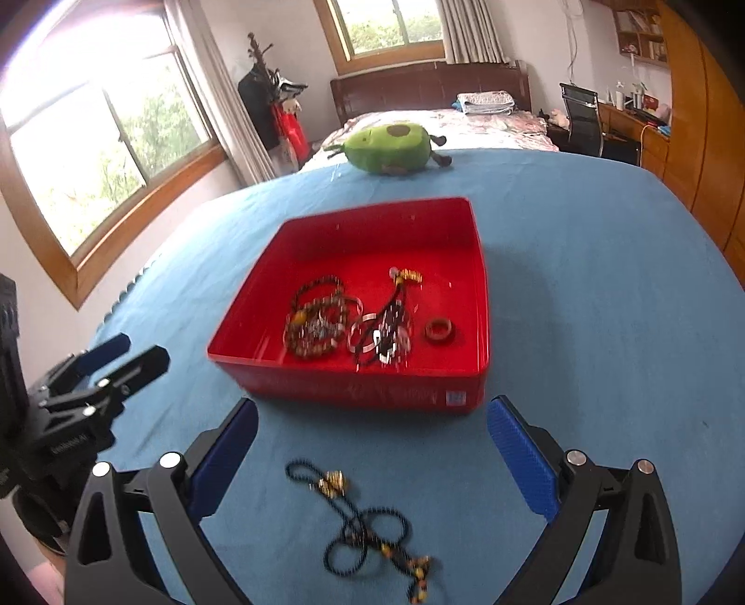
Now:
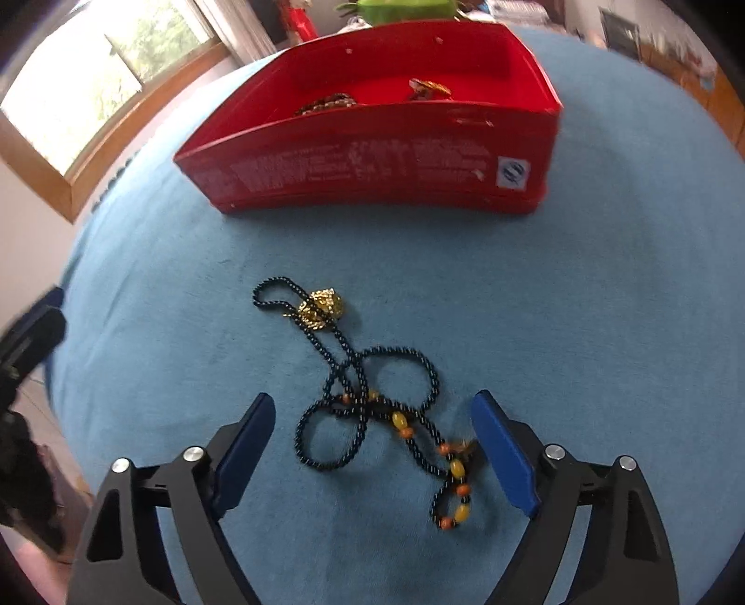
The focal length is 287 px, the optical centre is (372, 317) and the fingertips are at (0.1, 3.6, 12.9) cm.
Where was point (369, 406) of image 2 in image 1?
[367, 540]
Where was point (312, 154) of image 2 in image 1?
[321, 384]
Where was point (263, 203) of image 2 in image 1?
[282, 394]
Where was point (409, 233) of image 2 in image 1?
[389, 433]
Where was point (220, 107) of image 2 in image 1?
[235, 301]
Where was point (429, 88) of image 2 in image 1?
[405, 280]
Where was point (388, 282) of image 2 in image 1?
[377, 469]
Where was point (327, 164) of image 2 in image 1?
[331, 389]
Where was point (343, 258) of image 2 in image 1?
[346, 450]
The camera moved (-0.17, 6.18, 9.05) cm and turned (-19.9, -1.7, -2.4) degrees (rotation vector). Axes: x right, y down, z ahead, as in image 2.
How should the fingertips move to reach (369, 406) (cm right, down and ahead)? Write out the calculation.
In image 1: (367, 540)
Lens distortion: too large to triangulate
Depth by eye ≈ 12.2 cm
Right of the camera = (x - centre x) * depth / focal length = (369 - 372) * 12.2 / 287 = -0.1 cm
Down from the camera = (y - centre y) * depth / focal length = (406 - 317) * 12.2 / 287 = 3.8 cm
Offset = (right, down, depth) - fingertips = (-0.1, 3.8, 12.2) - (0.1, 3.6, 12.9) = (-0.2, 0.2, -0.7) cm
Between the fingers? yes
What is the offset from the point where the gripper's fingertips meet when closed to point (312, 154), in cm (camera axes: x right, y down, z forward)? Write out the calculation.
In image 1: (321, 384)
Lens distortion: too large to triangulate
Depth by eye ≈ 13.5 cm
Right of the camera ≈ -3.2 cm
Down from the camera ≈ -8.8 cm
Offset = (right, down, depth) - fingertips = (-3.2, -8.8, 13.5) - (0.1, 3.6, 12.9) = (-3.3, -12.4, 0.6) cm
Between the fingers? no
